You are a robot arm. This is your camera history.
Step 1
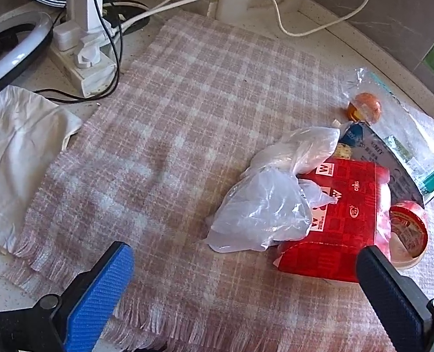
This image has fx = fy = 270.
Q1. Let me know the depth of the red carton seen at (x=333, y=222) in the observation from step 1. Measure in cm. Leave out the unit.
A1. 21.0

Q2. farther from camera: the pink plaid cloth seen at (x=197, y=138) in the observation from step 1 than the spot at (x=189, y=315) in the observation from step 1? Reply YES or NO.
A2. YES

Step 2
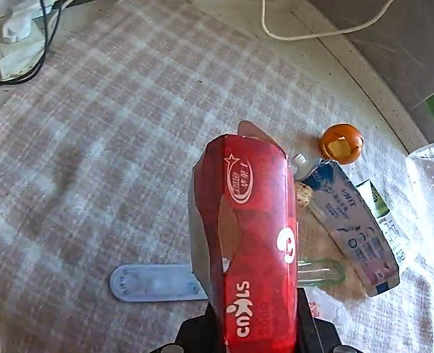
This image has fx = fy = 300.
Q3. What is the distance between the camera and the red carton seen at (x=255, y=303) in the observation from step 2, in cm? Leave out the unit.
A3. 7.6

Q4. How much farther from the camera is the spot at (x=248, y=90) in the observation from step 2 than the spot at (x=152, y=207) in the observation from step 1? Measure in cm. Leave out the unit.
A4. 10.8

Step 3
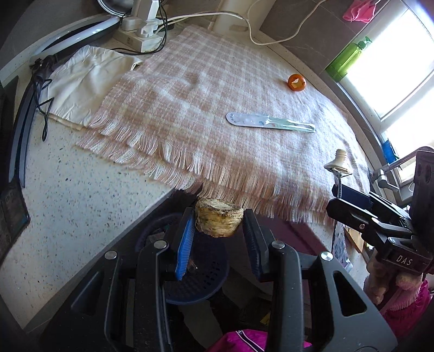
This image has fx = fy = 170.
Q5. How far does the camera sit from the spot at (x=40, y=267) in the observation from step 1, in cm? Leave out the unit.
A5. 20.0

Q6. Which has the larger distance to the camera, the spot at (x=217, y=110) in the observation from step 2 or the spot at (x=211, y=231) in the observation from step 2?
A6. spot at (x=217, y=110) in the observation from step 2

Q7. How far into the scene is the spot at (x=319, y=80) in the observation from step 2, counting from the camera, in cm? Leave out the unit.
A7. 46.1

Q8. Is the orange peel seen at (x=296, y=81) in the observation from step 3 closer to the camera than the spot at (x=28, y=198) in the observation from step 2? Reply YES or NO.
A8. NO

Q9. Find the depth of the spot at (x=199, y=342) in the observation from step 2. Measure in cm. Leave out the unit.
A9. 8.0

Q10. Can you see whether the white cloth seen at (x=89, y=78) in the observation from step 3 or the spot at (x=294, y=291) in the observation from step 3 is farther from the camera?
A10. white cloth seen at (x=89, y=78) in the observation from step 3

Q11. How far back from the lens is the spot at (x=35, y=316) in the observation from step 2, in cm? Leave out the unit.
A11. 15.9

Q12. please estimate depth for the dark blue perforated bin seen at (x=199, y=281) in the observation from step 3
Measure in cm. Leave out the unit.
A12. 42.7

